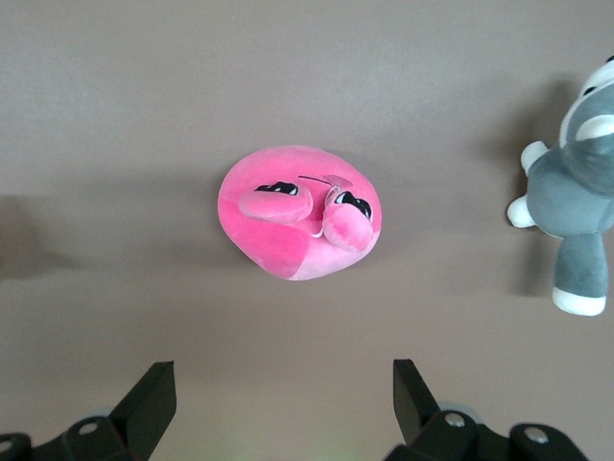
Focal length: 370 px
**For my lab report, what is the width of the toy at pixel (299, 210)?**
6.6 inches.

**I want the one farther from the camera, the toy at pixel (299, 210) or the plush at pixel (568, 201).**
The plush.

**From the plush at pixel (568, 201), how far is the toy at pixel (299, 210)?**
12.5 inches.

